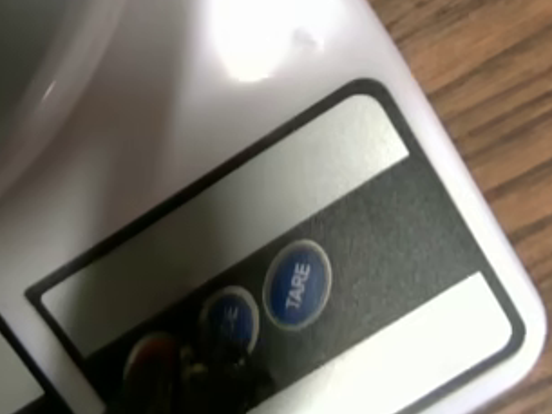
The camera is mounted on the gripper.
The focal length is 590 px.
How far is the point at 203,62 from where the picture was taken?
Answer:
It's 3.6 inches away.
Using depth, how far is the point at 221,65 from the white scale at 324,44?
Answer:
About 0.7 inches.
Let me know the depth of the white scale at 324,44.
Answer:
The white scale at 324,44 sits about 3.7 inches away.
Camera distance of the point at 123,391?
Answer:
Approximately 3.0 inches.
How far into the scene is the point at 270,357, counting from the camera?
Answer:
4.1 inches or so.
